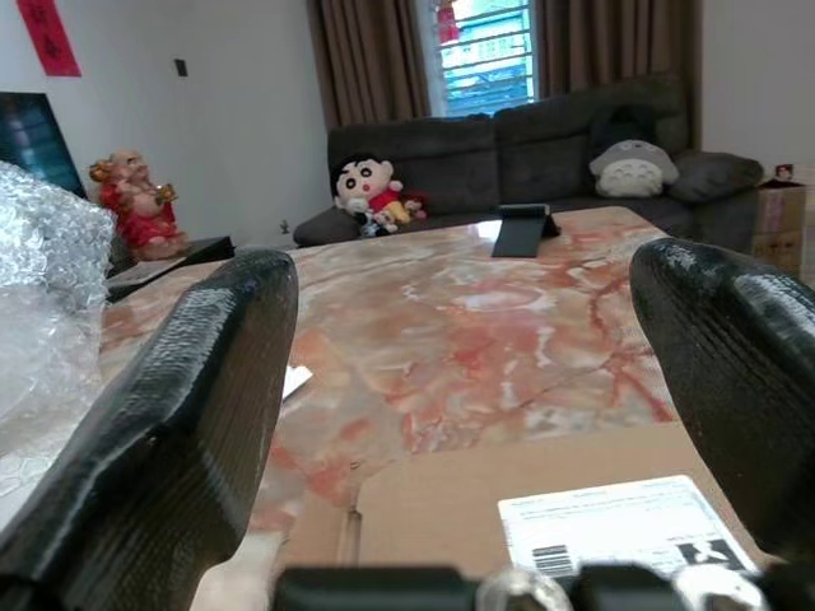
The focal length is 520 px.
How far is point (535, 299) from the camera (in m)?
0.564
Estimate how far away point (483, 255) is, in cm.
76.0
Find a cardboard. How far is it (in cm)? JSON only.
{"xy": [425, 509], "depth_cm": 27.6}
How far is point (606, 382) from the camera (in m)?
0.390
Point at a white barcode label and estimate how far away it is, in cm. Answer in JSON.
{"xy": [657, 525], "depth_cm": 24.4}
